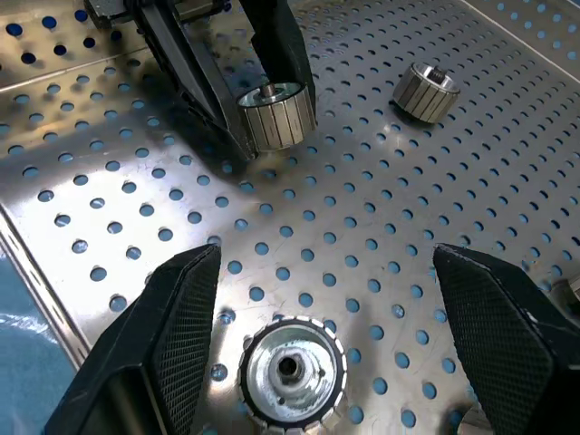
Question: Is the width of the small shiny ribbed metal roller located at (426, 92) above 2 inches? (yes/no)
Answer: no

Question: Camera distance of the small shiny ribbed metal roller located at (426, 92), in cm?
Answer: around 20.4 centimetres

